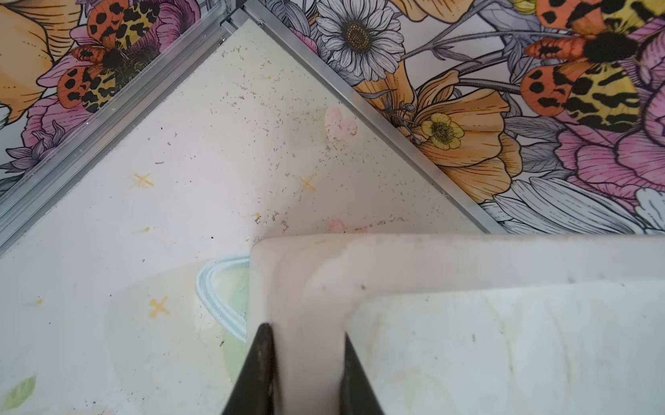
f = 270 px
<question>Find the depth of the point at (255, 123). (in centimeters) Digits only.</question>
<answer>33.7</answer>
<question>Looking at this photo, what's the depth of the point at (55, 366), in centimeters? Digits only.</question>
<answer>24.7</answer>
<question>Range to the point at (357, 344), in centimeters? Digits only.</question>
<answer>12.6</answer>
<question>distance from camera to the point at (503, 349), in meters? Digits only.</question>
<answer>0.143</answer>
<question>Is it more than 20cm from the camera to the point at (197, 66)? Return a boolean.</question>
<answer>true</answer>
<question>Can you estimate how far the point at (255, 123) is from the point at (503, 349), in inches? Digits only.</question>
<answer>12.4</answer>
